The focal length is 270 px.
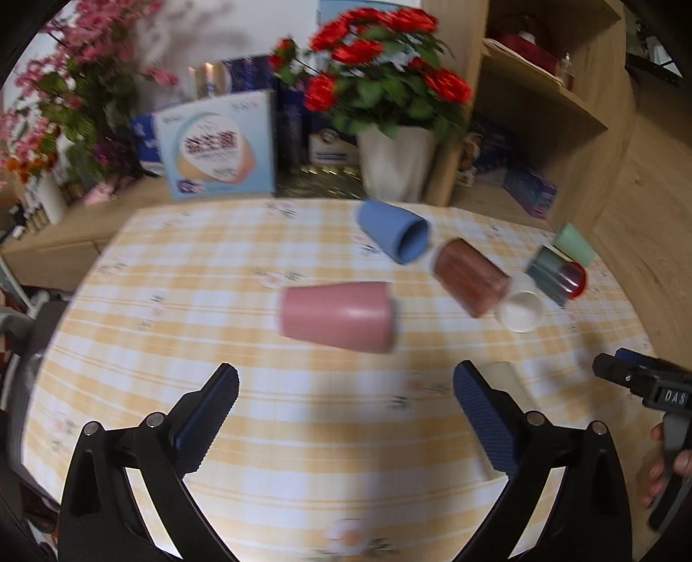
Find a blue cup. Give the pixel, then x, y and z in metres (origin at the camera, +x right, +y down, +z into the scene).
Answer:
(394, 229), at (0.067, -0.077, 0.346)

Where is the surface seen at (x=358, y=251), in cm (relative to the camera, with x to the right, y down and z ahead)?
(2.1, -5.3, 39.8)

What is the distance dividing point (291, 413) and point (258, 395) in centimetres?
3.8

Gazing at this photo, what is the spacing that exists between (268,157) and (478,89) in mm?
677

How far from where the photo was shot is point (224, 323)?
292 millimetres

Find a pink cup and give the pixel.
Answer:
(337, 316)

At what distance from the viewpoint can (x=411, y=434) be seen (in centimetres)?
21.9

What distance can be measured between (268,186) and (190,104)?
0.276 m

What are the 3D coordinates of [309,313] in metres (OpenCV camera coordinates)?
(-0.032, 0.025, 0.247)

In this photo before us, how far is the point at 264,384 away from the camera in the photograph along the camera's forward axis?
24.6cm

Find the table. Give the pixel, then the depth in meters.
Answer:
(303, 454), 0.202 meters

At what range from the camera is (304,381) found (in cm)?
25.3

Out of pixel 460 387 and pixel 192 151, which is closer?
pixel 460 387

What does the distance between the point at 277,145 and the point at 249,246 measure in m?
0.374

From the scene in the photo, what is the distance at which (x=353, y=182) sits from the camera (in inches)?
24.70

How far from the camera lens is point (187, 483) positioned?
6.36 inches

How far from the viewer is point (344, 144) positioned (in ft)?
2.188

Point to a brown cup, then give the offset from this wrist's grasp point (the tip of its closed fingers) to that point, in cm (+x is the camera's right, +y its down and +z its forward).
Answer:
[472, 277], offset (15.8, -4.7, 17.2)

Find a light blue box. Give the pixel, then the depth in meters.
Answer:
(221,147), 0.477 meters

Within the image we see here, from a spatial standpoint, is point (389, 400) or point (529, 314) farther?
point (529, 314)

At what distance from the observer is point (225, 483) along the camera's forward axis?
171 millimetres

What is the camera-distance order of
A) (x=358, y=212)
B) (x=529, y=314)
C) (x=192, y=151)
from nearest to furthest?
(x=529, y=314), (x=358, y=212), (x=192, y=151)
